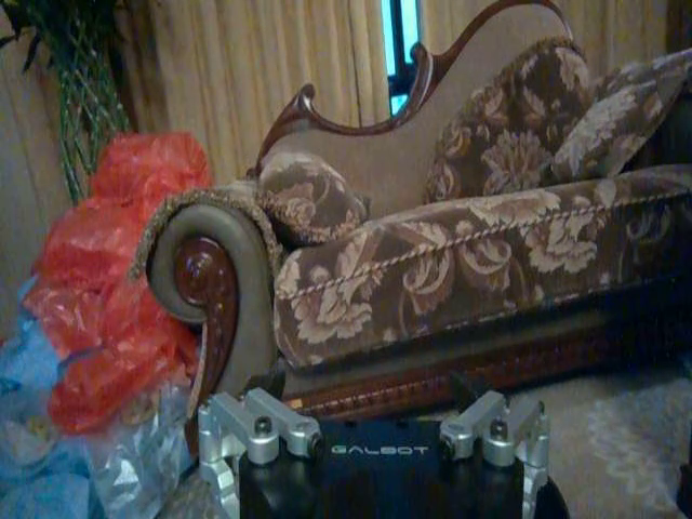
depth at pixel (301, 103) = 1.77 m.
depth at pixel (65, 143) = 1.51 m.
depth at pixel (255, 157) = 2.26 m.
